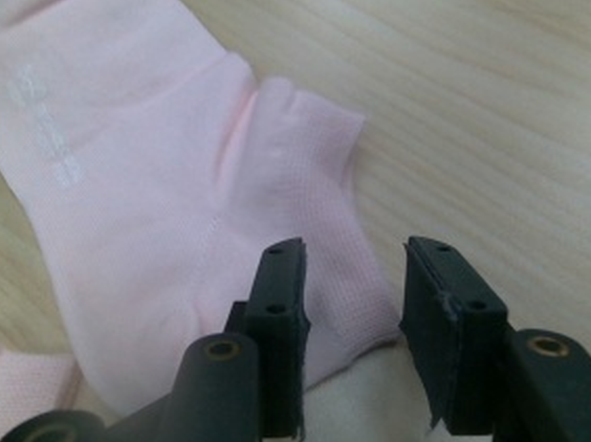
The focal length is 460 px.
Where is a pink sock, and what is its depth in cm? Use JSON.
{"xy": [172, 166], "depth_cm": 13.5}
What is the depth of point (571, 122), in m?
0.146
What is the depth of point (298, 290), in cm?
8.1
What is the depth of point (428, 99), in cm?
14.9
